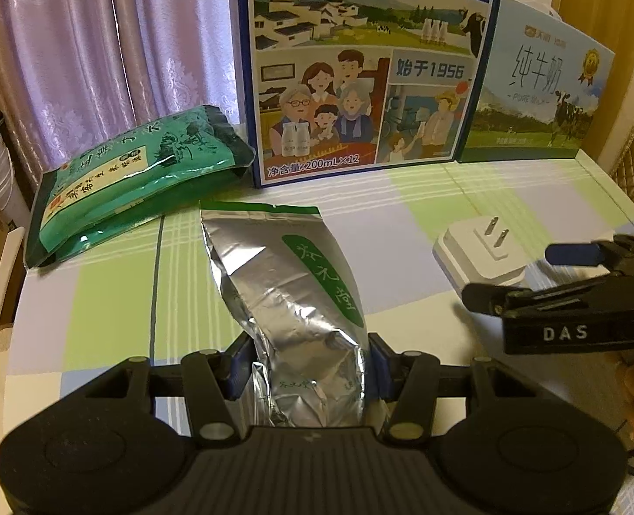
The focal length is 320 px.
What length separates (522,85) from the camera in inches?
10.44

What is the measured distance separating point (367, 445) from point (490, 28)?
1.079 feet

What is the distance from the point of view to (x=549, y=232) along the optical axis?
272 millimetres

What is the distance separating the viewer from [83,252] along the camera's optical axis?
0.231 metres

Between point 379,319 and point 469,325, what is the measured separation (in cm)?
6.6

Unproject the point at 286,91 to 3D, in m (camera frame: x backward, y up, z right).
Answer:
(-0.225, 0.127, -0.023)

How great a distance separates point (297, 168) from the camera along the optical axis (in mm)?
283

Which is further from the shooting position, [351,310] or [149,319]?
[149,319]

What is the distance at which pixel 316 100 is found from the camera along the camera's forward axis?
0.238 meters

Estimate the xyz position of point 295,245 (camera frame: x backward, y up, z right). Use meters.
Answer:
(-0.155, 0.006, -0.010)

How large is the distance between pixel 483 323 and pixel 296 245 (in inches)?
5.84

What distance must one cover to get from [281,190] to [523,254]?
213 mm

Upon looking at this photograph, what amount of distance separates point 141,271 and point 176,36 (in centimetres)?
101.2

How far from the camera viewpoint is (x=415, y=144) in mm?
302

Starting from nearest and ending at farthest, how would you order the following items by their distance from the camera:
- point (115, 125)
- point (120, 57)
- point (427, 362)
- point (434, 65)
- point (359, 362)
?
1. point (427, 362)
2. point (359, 362)
3. point (434, 65)
4. point (120, 57)
5. point (115, 125)

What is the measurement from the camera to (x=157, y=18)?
74.9cm

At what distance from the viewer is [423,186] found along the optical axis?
0.301m

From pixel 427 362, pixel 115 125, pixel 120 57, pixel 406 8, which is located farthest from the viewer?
pixel 115 125

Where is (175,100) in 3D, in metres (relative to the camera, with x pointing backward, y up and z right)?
(-0.990, 0.565, -0.505)

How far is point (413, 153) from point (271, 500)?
322mm

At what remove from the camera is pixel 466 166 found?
332mm

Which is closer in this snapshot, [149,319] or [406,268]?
[149,319]

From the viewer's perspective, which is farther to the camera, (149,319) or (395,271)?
(395,271)
